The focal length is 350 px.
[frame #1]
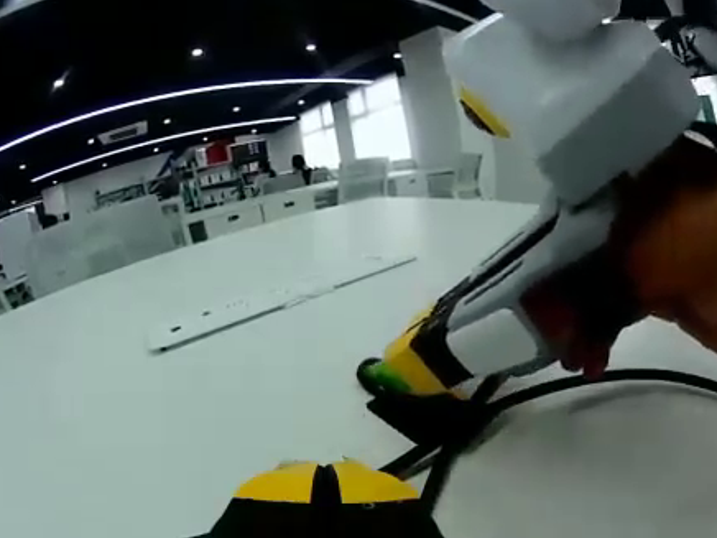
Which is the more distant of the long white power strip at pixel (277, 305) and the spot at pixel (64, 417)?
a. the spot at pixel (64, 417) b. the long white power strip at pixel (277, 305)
b. the long white power strip at pixel (277, 305)

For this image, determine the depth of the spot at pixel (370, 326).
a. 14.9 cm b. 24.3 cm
b. 24.3 cm

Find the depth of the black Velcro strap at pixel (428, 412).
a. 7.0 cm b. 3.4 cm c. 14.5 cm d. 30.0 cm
c. 14.5 cm

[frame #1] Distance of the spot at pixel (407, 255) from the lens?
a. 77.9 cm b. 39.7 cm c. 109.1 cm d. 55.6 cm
b. 39.7 cm

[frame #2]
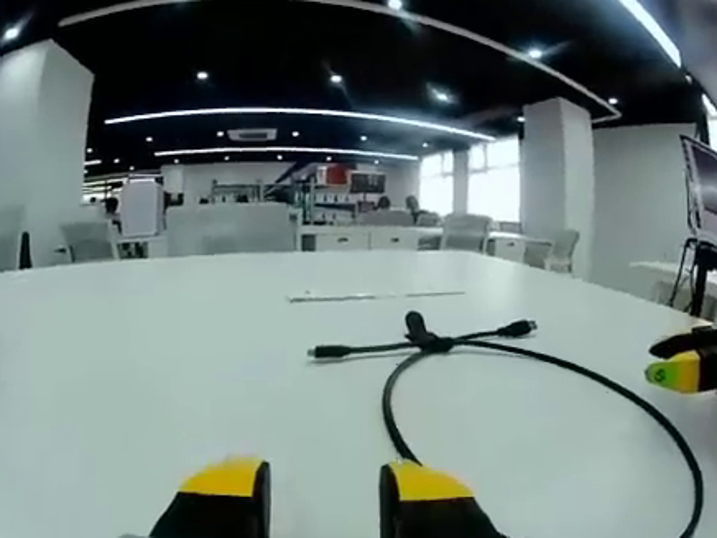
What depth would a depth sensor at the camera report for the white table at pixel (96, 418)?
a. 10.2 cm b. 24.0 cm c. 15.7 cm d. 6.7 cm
c. 15.7 cm

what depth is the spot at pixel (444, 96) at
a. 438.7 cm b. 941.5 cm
a. 438.7 cm

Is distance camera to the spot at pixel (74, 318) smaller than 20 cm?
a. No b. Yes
a. No

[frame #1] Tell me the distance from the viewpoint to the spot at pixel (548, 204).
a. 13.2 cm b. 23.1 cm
a. 13.2 cm

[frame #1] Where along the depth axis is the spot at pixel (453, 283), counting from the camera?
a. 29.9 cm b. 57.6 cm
a. 29.9 cm

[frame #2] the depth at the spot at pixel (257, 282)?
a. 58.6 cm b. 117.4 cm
a. 58.6 cm

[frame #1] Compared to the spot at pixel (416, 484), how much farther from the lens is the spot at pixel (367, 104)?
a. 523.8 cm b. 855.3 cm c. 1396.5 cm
a. 523.8 cm

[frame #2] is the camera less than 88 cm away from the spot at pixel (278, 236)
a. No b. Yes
a. No

